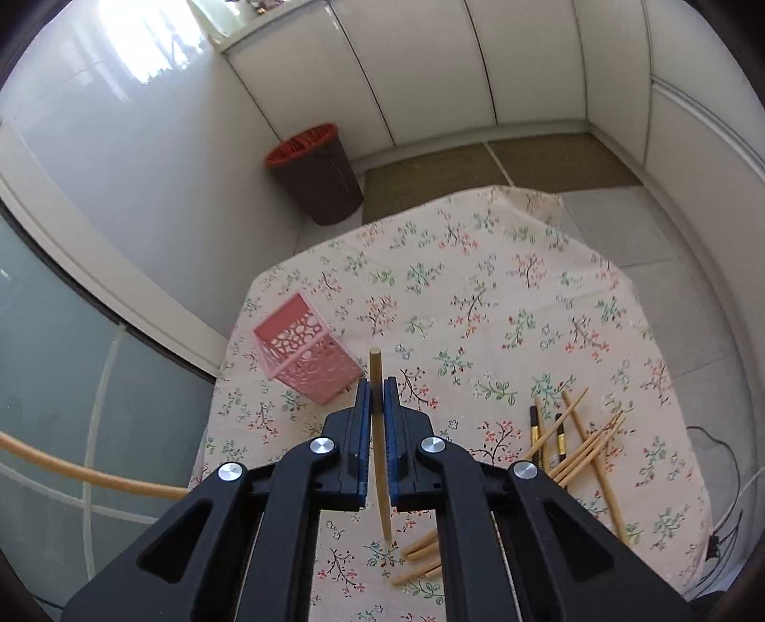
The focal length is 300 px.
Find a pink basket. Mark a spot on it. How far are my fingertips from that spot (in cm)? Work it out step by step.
Where the fingertips would meet: pixel (379, 397), depth ≈ 12.9 cm
Pink basket: pixel (305, 359), depth ≈ 27.6 cm
Forward = object depth - fingertip depth = 27.6 - 12.9 = 14.7 cm
Right of the fingertips ≈ -7.0 cm
Down from the fingertips ≈ 0.5 cm
Straight-line distance = √(forward² + right² + down²) = √(14.7² + (-7.0)² + 0.5²) = 16.3 cm
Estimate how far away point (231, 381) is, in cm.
41.7
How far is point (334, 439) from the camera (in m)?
0.085
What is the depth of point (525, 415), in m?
0.252
